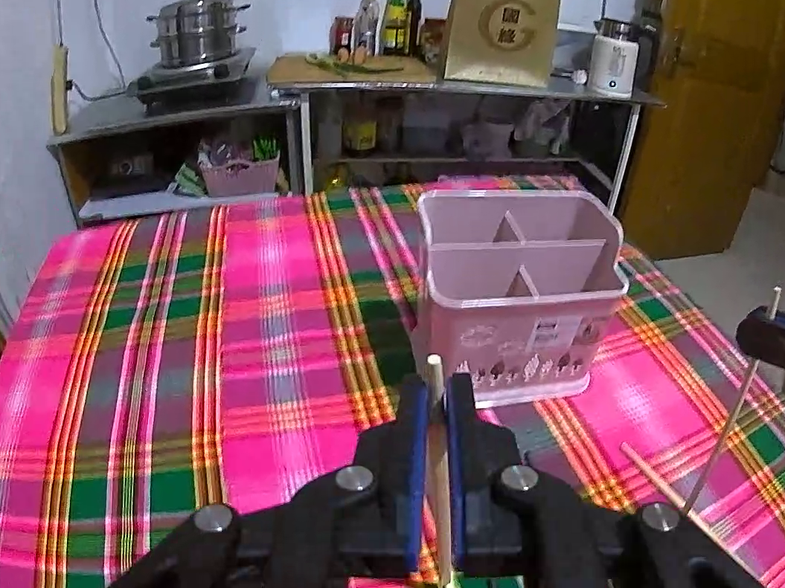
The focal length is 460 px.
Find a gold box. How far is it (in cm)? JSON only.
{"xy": [499, 38], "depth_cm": 108.3}
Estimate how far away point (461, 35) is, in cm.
107.9
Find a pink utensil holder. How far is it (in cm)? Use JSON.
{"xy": [520, 276], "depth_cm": 33.0}
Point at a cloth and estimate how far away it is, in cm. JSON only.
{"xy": [185, 360], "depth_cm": 35.7}
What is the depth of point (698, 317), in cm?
45.1
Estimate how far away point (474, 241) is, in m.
0.368
